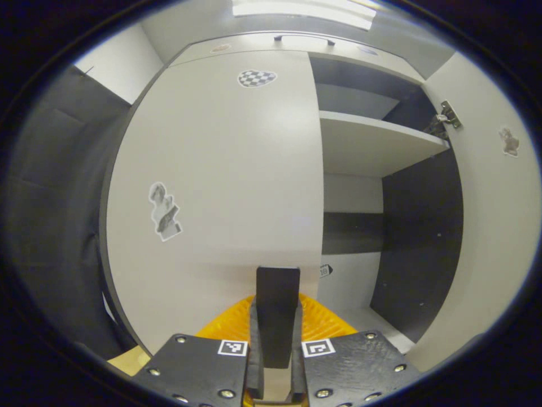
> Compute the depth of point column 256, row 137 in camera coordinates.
176 mm
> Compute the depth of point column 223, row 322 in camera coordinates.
89 mm
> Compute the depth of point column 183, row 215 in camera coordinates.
165 mm
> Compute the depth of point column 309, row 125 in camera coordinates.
179 mm
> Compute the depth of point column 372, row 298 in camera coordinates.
418 mm
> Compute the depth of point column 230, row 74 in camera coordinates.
187 mm
